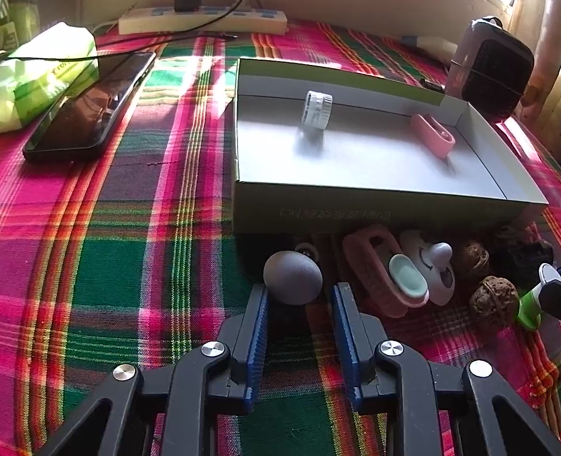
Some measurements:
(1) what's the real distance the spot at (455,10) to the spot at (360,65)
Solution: 38.3 cm.
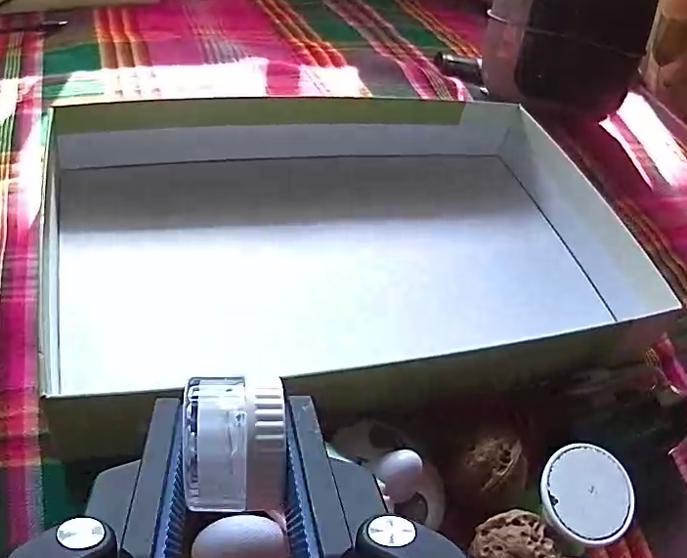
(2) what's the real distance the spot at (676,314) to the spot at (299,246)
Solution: 16.2 cm.
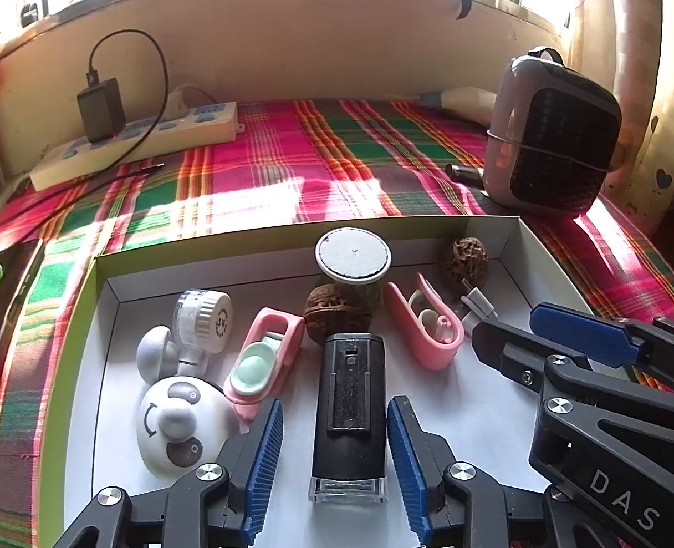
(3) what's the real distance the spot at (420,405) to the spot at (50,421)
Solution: 15.0 cm.
